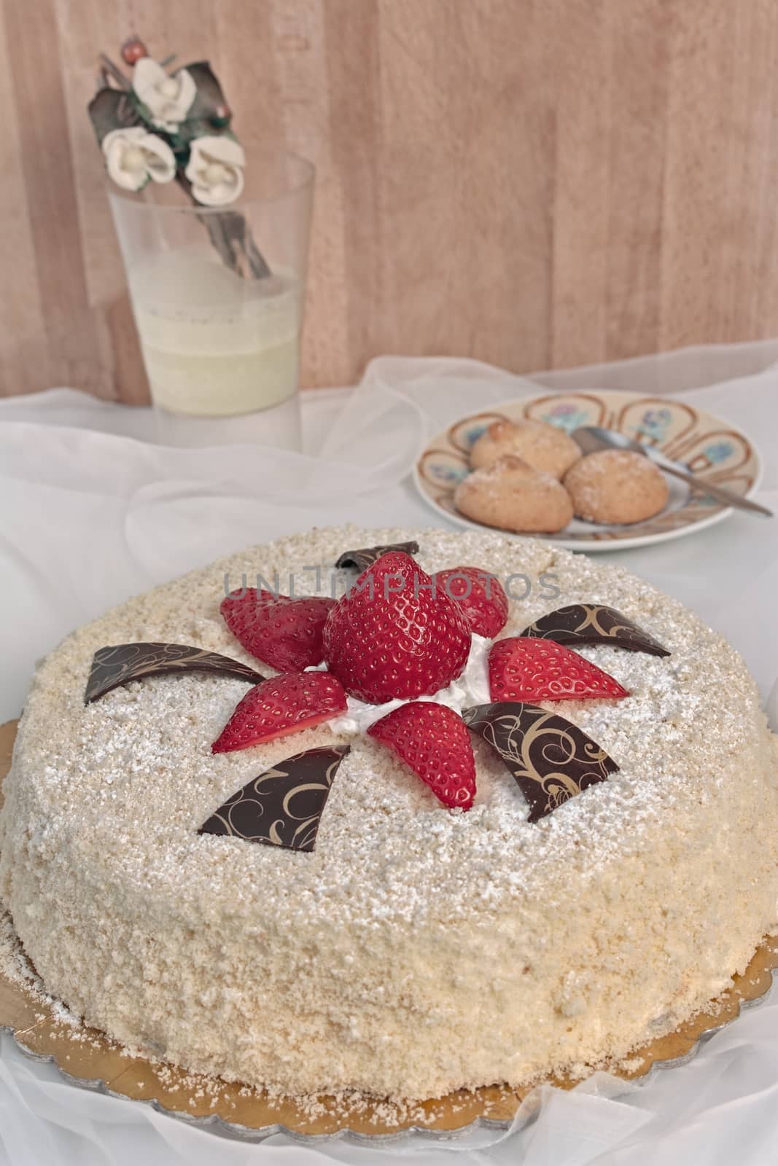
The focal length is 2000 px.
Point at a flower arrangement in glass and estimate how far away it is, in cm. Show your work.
Position in the image: (169, 240)
Edge pixels: (141, 41), (274, 440)
Size in the image = √((274 - 141)² + (440 - 41)²) = 421 px
True size ≈ 19.1 cm
Distance from the camera = focal length × true size / size in the image = 2000 × 19.1 / 421 = 90.7 cm
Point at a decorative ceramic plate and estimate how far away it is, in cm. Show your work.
Position in the image: (629, 420)
Edge pixels: (421, 455), (760, 464)
Size in the image = √((760 - 421)² + (464 - 455)²) = 339 px
True size ≈ 16.0 cm
Distance from the camera = focal length × true size / size in the image = 2000 × 16.0 / 339 = 94.4 cm
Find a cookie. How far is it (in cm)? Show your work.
Position in the image: (526, 446)
Edge pixels: (475, 442), (580, 450)
Size in the image = √((580 - 475)² + (450 - 442)²) = 105 px
True size ≈ 4.9 cm
Distance from the camera = focal length × true size / size in the image = 2000 × 4.9 / 105 = 93.3 cm
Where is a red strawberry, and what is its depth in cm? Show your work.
Position in the image: (396, 633)
Edge pixels: (367, 701), (421, 570)
Size in the image = √((421 - 367)² + (701 - 570)²) = 142 px
True size ≈ 4.8 cm
Distance from the camera = focal length × true size / size in the image = 2000 × 4.8 / 142 = 67.6 cm
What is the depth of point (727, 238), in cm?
102.7
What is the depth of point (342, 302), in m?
1.03
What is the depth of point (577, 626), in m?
0.72
